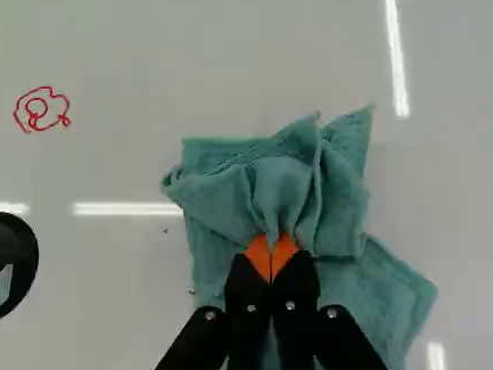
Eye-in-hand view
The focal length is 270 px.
the red scribble at <43, 111> width (real) (centimeters):
6
camera depth of the red scribble at <43, 111> (centimeters):
25
